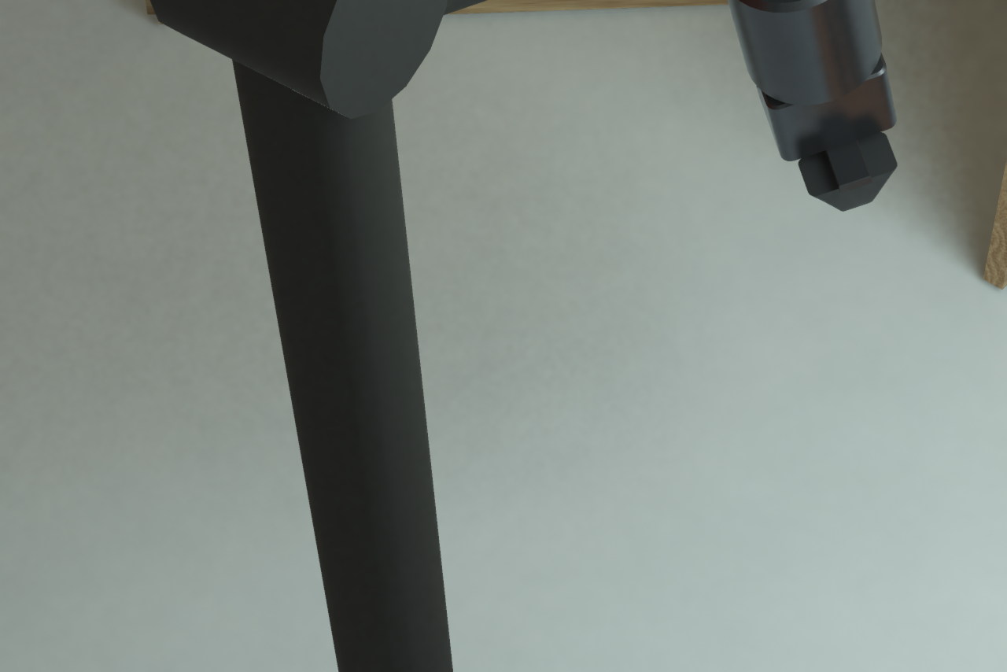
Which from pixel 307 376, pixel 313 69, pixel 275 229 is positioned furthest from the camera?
pixel 307 376

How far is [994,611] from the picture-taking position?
132.6 cm

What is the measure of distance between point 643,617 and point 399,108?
1.468 ft

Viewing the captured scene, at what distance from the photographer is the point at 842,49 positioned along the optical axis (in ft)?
3.517

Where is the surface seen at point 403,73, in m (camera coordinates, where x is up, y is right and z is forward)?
(0.080, -0.030, 0.732)

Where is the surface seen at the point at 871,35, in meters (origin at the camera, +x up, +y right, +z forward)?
(0.136, 0.166, 1.085)

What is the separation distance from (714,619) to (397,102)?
0.470 meters

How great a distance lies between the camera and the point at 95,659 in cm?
130.9

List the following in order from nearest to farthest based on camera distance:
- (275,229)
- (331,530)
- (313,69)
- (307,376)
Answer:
(313,69)
(275,229)
(307,376)
(331,530)

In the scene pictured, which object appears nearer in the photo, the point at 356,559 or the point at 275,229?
the point at 275,229

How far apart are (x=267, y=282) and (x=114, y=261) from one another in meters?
0.100

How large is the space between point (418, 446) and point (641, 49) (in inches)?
32.20

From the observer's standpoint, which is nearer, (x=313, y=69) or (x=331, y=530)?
(x=313, y=69)

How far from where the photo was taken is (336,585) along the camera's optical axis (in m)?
0.938

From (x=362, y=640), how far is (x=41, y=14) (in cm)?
84.9

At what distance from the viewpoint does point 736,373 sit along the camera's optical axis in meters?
1.448

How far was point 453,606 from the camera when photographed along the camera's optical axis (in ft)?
4.366

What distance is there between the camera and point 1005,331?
4.822 feet

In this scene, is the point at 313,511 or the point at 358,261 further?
the point at 313,511

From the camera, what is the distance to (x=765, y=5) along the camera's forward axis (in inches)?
41.14

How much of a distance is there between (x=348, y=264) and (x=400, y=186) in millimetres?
31

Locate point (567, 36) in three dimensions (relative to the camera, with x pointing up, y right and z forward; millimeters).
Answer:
(208, 44, 1664)

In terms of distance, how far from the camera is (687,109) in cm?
161.1
